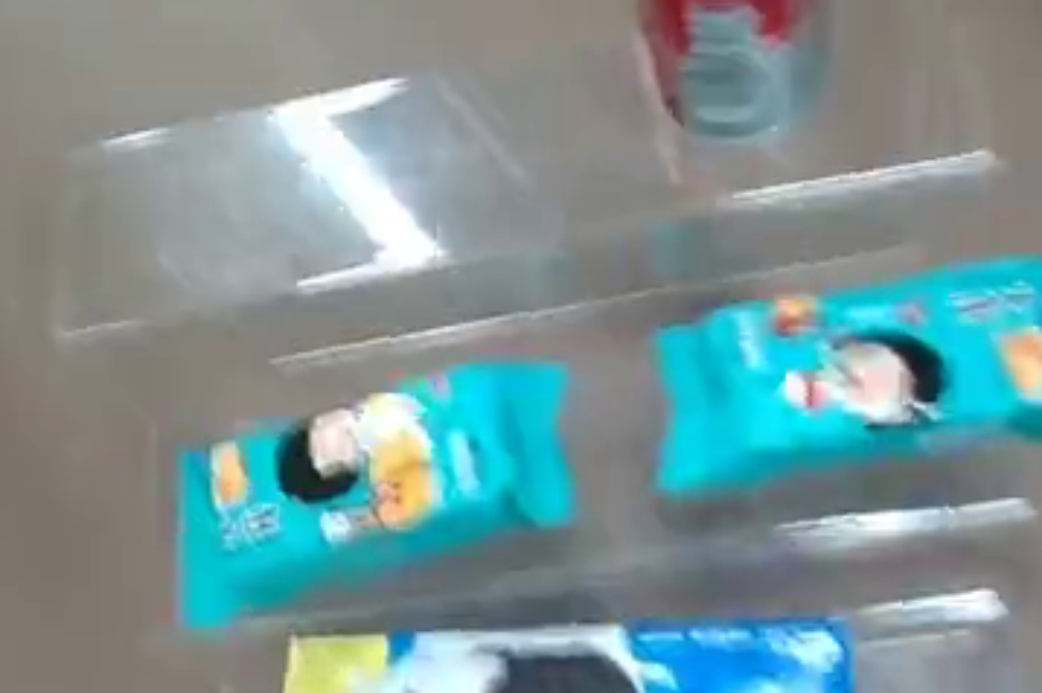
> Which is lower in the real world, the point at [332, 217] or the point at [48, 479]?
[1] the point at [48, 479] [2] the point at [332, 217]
1
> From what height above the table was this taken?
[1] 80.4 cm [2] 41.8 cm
2
